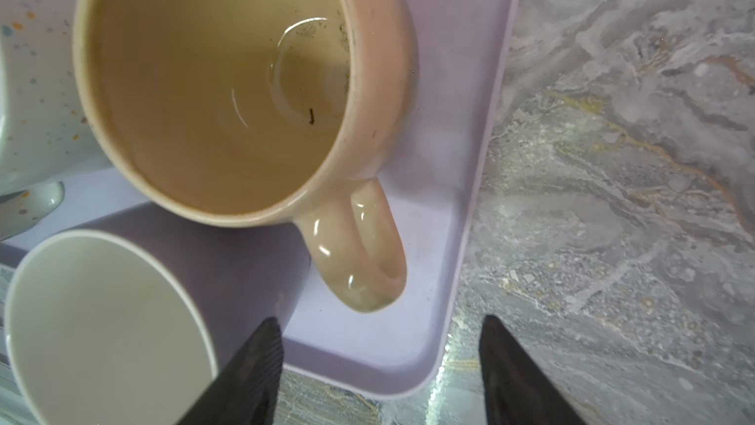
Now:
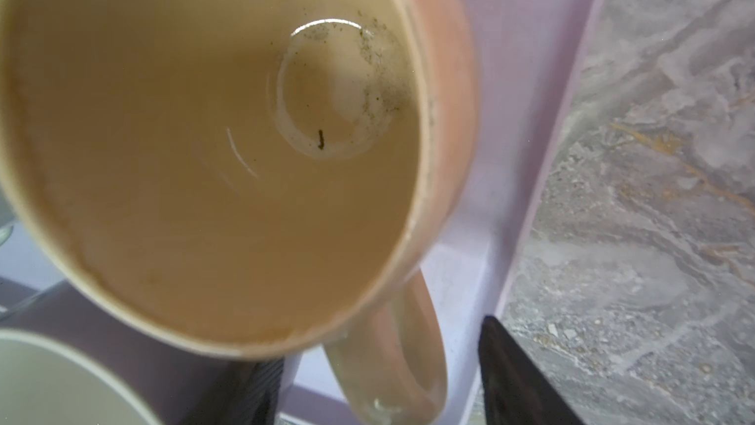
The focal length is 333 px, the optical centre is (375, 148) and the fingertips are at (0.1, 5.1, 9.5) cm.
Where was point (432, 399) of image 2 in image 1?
[394, 284]
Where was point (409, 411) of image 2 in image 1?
[372, 289]
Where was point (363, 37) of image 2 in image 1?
[342, 31]
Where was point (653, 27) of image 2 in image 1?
[569, 11]
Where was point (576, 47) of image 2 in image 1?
[504, 28]
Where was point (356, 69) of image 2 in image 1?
[338, 57]
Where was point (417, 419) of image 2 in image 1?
[380, 296]
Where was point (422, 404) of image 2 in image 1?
[385, 286]
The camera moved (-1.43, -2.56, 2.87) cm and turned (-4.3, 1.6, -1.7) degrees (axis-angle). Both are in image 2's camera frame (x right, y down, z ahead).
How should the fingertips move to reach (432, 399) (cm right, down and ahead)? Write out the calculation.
Same point in image 1: (394, 284)
Lens distortion: small
With the camera's turn undone = (394, 284) rotated by (4.3, -1.6, 1.7) degrees = (381, 256)
Parallax in y = 256 − 399 = -143 px
Pixels from centre = 256 − 148 = 108 px
Depth = (focal length × move down − pixels from centre × move ahead) / parallax = (333 × (-2.56) − 108 × 2.87) / (-143) = (-852.48 − 309.96) / (-143) = -1162.44 / (-143) = 8.1 cm
Right of the camera ≈ 1.4 cm
Down from the camera ≈ 5.7 cm
From the fingertips = (right, down, depth) − fingertips = (1.4, 5.7, 8.1) − (0.1, 5.1, 9.5) = (1.3, 0.6, -1.4) cm
Would the fingertips close on that exact spot? yes
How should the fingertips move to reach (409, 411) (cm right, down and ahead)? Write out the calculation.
Same point in image 1: (372, 289)
Lens distortion: small
With the camera's turn undone = (372, 289) rotated by (4.3, -1.6, 1.7) degrees = (359, 260)
Parallax in y = 260 − 411 = -151 px
Pixels from centre = 260 − 148 = 112 px
Depth = (focal length × move down − pixels from centre × move ahead) / parallax = (333 × (-2.56) − 112 × 2.87) / (-151) = (-852.48 − 321.44) / (-151) = -1173.92 / (-151) = 7.8 cm
Right of the camera ≈ 0.8 cm
Down from the camera ≈ 5.7 cm
From the fingertips = (right, down, depth) − fingertips = (0.8, 5.7, 7.8) − (0.1, 5.1, 9.5) = (0.7, 0.6, -1.7) cm
Would the fingertips close on that exact spot? yes
